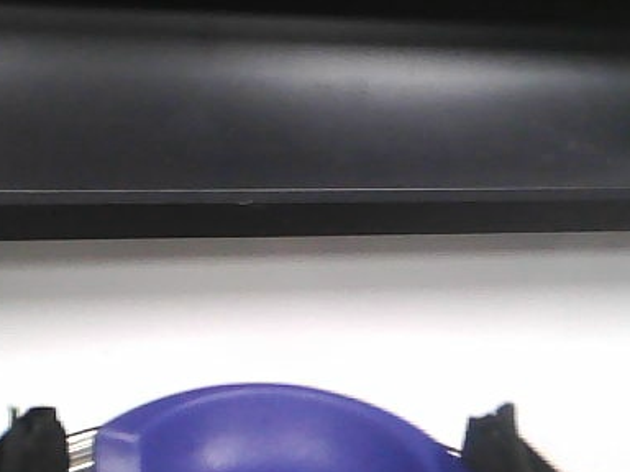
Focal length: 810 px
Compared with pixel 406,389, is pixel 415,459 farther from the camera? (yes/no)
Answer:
No
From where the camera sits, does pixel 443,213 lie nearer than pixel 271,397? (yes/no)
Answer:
No
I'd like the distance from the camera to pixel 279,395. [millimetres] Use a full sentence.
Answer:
Seen from the camera, pixel 279,395 lies at a depth of 127 mm.
